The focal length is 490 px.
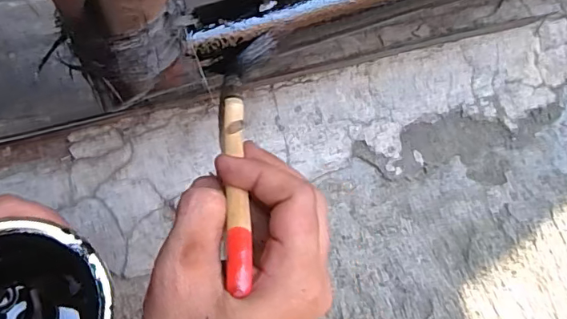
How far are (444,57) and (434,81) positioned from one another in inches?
1.02

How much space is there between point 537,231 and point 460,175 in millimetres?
99

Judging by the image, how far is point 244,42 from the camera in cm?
30.4

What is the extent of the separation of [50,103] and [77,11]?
227 millimetres

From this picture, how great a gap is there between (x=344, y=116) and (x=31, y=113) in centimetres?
27.5

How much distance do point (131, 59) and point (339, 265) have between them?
0.925ft

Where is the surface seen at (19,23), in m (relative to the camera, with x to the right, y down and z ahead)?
(-0.247, -0.127, 0.459)

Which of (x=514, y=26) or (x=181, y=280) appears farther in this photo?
(x=514, y=26)

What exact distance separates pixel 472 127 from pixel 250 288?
36.7cm

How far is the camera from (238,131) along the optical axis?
260mm

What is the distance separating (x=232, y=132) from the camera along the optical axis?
0.851 feet

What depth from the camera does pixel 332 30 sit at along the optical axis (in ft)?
1.10

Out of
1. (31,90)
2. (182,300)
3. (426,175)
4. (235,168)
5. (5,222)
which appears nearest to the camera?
(182,300)

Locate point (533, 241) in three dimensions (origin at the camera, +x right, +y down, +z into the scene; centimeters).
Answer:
(25.1, 8.2, 49.2)

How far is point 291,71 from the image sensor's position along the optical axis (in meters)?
0.44

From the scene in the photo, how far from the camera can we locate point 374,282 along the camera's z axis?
459mm

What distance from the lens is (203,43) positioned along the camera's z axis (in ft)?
0.98

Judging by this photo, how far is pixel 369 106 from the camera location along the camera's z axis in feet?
1.54

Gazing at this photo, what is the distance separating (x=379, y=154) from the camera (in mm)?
471

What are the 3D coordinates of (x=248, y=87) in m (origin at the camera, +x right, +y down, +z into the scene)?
(-0.031, -0.064, 0.435)

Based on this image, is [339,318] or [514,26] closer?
[339,318]

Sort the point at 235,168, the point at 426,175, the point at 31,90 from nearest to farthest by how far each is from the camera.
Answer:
the point at 235,168 → the point at 31,90 → the point at 426,175

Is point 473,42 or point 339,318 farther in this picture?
point 473,42
